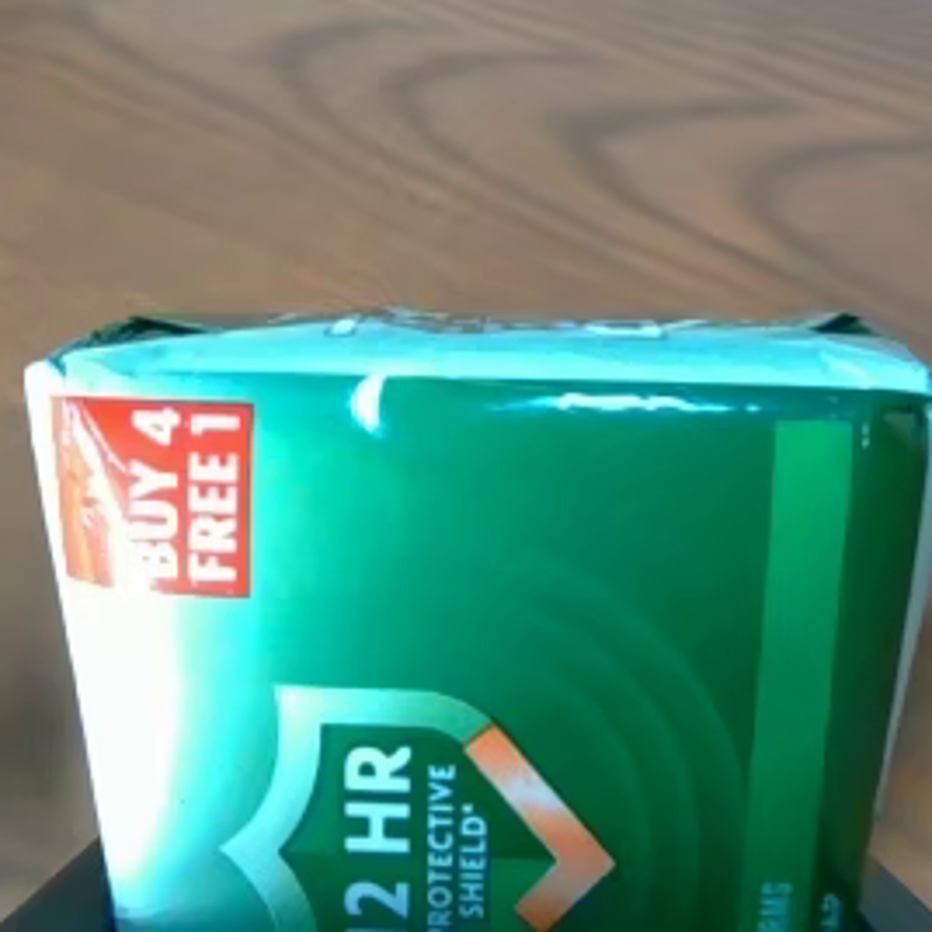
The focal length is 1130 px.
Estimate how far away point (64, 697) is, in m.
0.567
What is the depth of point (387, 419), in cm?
6.2
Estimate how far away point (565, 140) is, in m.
0.534
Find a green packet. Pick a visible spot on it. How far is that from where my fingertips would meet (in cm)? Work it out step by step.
Where the fingertips would meet: pixel (477, 909), depth ≈ 9.5 cm
Green packet: pixel (495, 568), depth ≈ 6.3 cm
Ahead = object depth - fingertip depth = 6.3 - 9.5 = -3.2 cm
Right of the fingertips ≈ 0.1 cm
Down from the fingertips ≈ -3.1 cm
Distance = √(ahead² + right² + down²) = √((-3.2)² + 0.1² + (-3.1)²) = 4.5 cm
